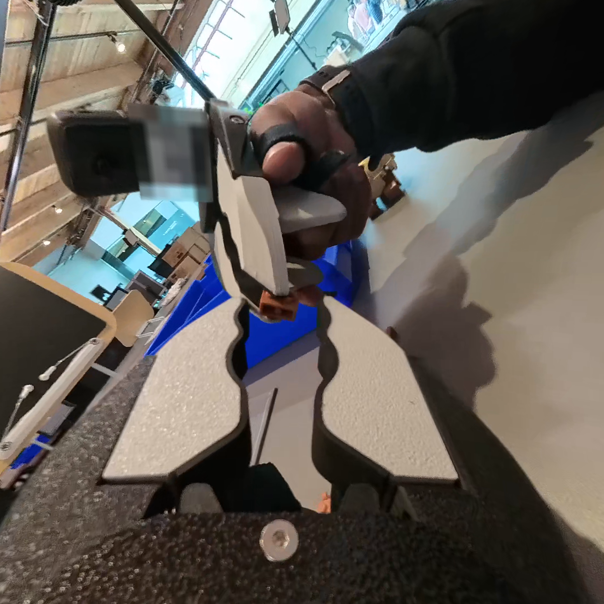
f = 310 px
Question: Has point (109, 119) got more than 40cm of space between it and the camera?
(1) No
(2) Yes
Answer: 1

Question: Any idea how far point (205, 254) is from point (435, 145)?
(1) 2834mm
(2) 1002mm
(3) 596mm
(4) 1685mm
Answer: 1

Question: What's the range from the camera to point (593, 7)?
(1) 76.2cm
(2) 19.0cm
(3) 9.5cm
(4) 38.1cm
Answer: 2

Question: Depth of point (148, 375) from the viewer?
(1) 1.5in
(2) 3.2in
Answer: 2

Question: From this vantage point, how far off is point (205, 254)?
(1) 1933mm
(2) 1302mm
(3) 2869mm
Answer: 3

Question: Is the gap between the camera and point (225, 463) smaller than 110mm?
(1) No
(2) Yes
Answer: 2

